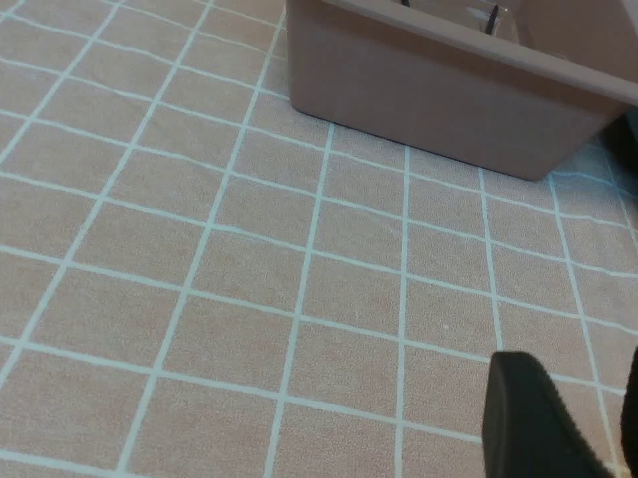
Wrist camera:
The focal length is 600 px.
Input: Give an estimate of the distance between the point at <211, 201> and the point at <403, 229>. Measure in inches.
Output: 3.9 in
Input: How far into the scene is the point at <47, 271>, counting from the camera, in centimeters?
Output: Approximately 24.5 cm.
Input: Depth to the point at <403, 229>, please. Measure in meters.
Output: Roughly 0.316 m.
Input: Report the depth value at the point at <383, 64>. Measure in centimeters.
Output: About 31.2 cm from the camera.
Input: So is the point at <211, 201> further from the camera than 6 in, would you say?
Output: yep
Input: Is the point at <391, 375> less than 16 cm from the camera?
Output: nope
